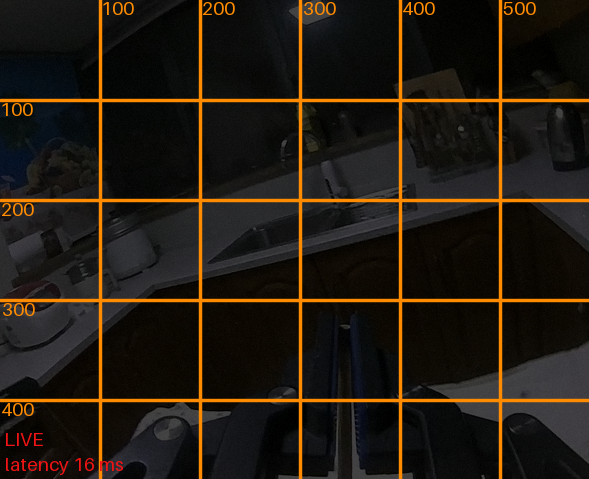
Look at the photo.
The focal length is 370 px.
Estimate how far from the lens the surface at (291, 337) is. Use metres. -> 1.41 meters from the camera.
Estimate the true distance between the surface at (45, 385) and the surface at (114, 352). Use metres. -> Roughly 0.34 meters.
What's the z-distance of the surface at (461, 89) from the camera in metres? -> The depth is 1.41 meters.
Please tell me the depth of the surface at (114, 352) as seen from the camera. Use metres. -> Around 1.22 meters.
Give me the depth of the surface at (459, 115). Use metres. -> Estimated at 1.40 meters.
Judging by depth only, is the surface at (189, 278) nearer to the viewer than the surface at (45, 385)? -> No
